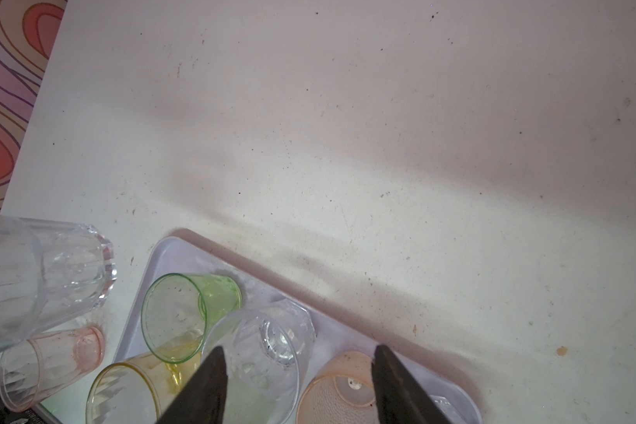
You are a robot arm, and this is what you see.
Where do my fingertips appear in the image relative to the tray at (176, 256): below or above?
In the image, the fingertips are below the tray at (176, 256).
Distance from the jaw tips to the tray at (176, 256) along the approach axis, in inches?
The tray at (176, 256) is 8.4 in ahead.
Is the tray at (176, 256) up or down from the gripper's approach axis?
It's down.
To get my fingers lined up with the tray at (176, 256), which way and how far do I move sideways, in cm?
Close to 15.9 cm left.
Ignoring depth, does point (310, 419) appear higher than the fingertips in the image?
No.
